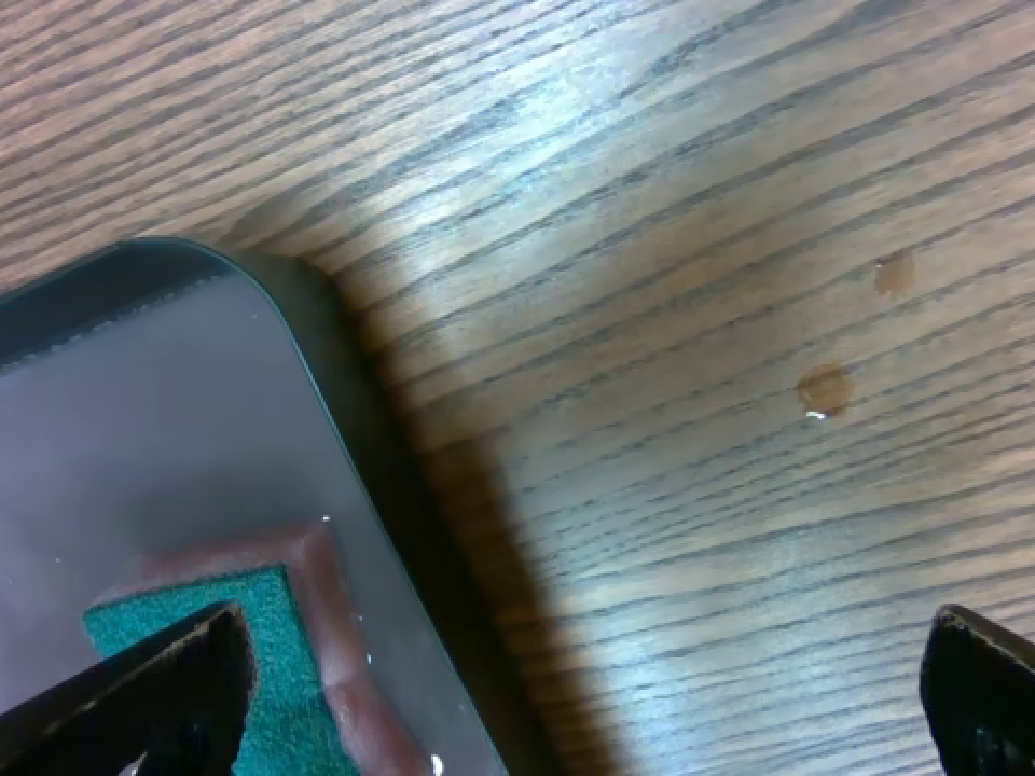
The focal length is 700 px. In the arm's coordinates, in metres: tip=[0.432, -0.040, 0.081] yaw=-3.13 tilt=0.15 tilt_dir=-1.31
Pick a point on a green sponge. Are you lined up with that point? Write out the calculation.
Green sponge: at (292, 744)
Spot straight below the gripper: (599, 431)
Error right in the image ≈ -0.075 m
Error up in the image ≈ -0.074 m
Image right, in the arm's axes = (cos(yaw), sin(yaw)) = (cos(-3.13), sin(-3.13)) = (-1.000, -0.012)
Image up, in the arm's axes = (-sin(yaw), cos(yaw)) = (0.012, -1.000)
Move = error right × image right + error up × image up = -0.075 × (-1.000, -0.012) + (-0.074) × (0.012, -1.000) = (0.074, 0.075) m
Target = tip + move = (0.432, -0.040) + (0.074, 0.075) = (0.506, 0.035) m
Distance to move = √(0.074² + 0.075²) = 0.105 m
Lined up (within 0.02 m)? 0.105 ≥ 0.02, so no
